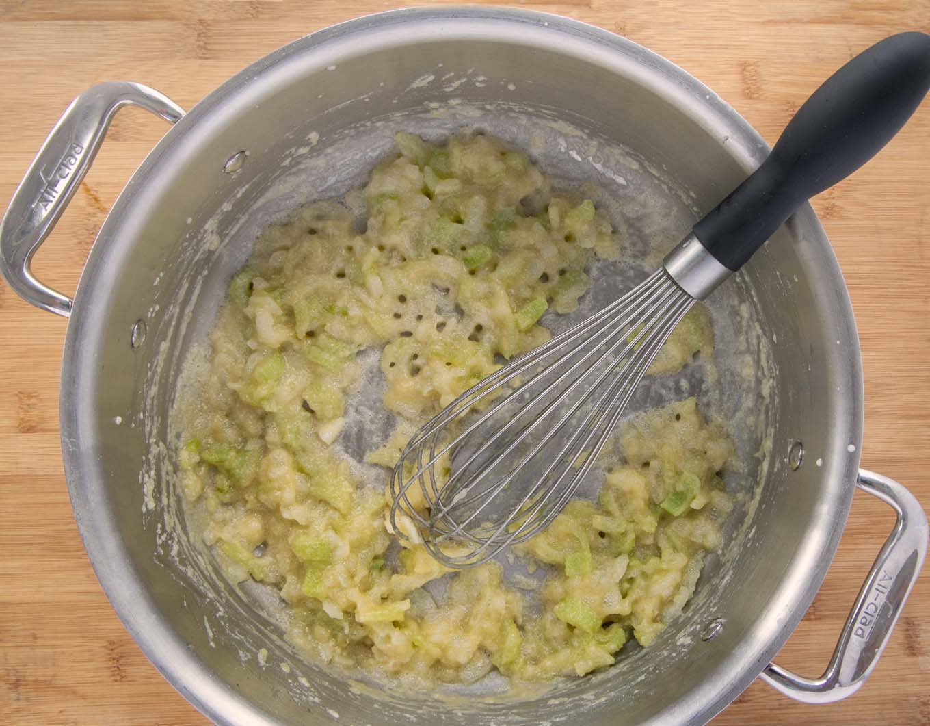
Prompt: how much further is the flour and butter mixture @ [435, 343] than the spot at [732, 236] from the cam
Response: around 6.5 centimetres

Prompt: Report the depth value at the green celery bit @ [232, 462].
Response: around 48.0 centimetres

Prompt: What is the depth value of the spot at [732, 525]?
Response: around 48.5 centimetres

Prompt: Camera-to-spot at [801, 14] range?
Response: around 49.3 centimetres

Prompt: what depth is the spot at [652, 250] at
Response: around 49.7 centimetres

